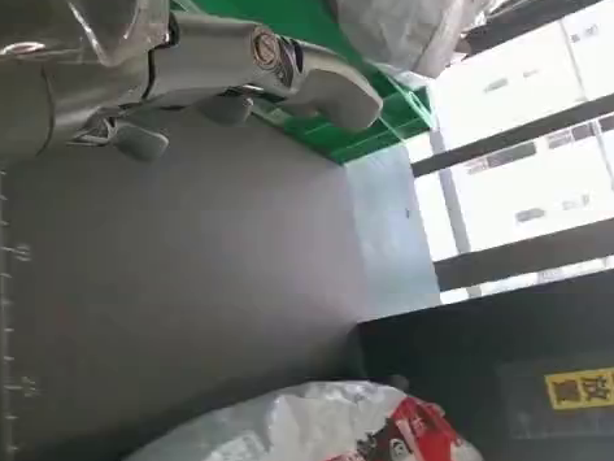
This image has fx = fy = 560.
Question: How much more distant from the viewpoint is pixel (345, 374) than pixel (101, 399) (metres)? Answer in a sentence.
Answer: My estimate is 0.210 m.

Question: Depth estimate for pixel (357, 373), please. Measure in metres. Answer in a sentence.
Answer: Its depth is about 0.448 m.

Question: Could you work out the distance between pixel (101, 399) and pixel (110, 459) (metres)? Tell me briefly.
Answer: About 0.024 m apart.

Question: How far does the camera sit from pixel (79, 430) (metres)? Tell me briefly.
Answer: Looks like 0.203 m.

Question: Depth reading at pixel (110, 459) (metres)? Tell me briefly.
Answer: Somewhere near 0.212 m.

